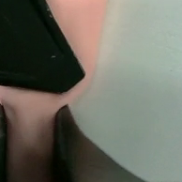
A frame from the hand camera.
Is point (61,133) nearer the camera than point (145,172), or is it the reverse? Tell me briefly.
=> Closer: point (61,133)
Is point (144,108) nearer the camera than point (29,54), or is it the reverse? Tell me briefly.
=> Closer: point (29,54)
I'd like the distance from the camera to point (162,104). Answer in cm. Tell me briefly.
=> Maybe 14.6 centimeters.
